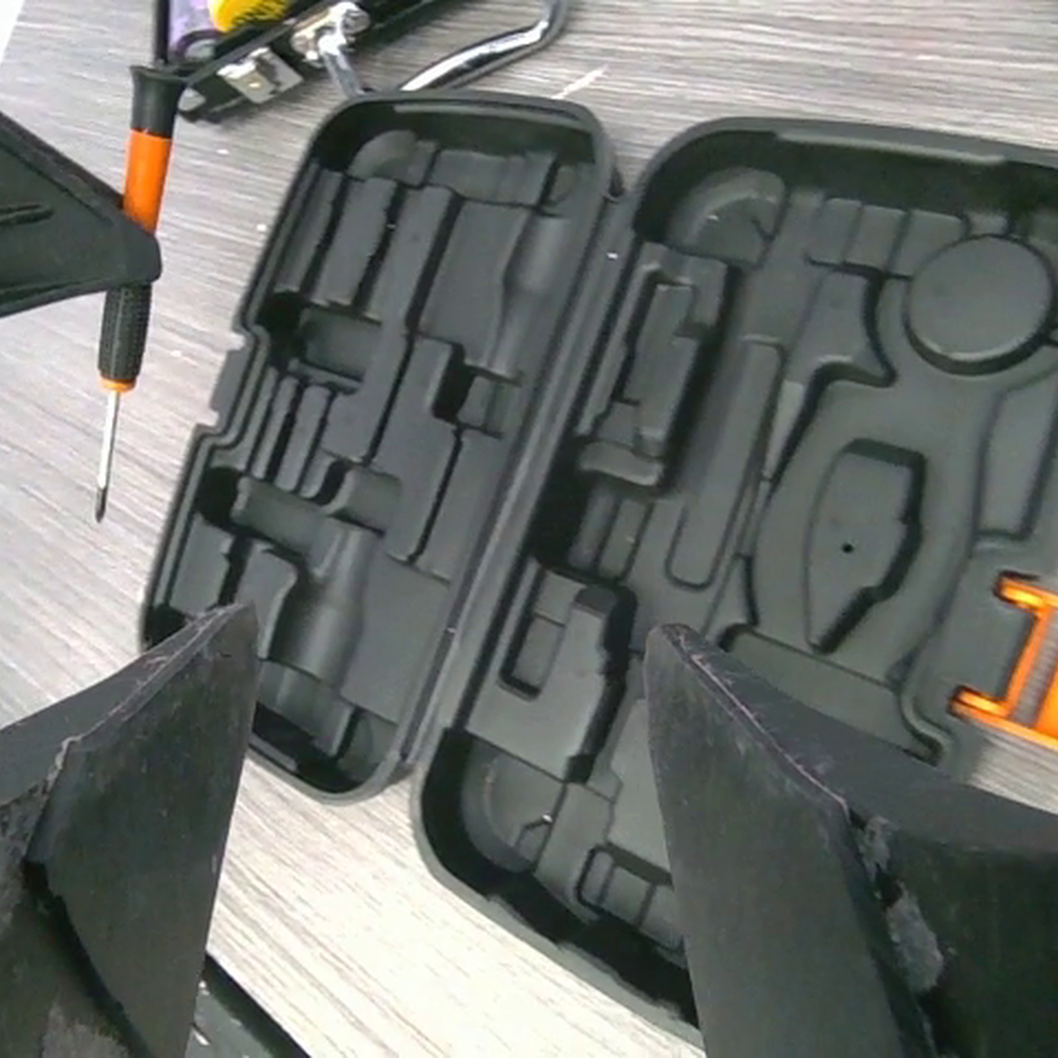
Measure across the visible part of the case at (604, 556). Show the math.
Physical span ~ 25.4 cm
Edges: (481, 907), (759, 119)
Apparent span = sqrt((759 - 481)**2 + (907 - 119)**2) = 836 px
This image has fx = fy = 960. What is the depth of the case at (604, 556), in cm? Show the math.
Depth = focal length * physical span / apparent span = 960 * 25.4 / 836 = 29.2 cm
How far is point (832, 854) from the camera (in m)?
0.074
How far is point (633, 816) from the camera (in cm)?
27.6
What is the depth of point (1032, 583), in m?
0.232
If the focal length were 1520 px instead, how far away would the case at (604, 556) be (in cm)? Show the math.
Depth = focal length * physical span / apparent span = 1520 * 25.4 / 836 = 46.2 cm
